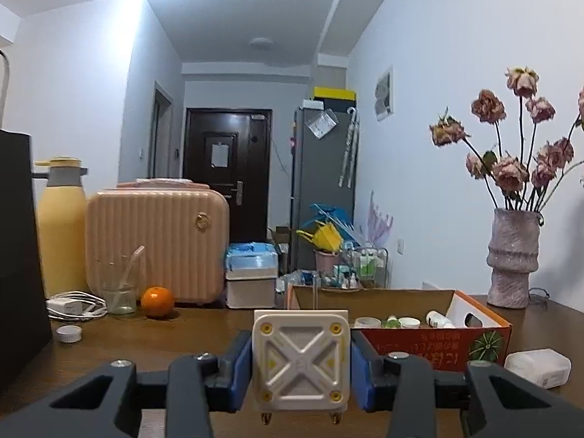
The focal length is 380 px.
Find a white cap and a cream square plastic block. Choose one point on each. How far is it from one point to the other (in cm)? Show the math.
White cap: pixel (68, 333), depth ≈ 49.5 cm
Cream square plastic block: pixel (301, 361), depth ≈ 12.8 cm
Offset across the image ≈ 37.6 cm
Depth offset = 49.5 - 12.8 = 36.7 cm
Distance = √(offset across the image² + depth offset²) = √(37.6² + 36.7²) = 52.5 cm
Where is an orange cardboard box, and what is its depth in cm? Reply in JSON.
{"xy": [434, 349], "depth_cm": 46.8}
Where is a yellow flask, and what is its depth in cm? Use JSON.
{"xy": [61, 233], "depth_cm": 66.9}
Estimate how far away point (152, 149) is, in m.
3.705
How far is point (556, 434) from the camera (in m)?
0.054
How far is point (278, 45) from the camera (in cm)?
383.7
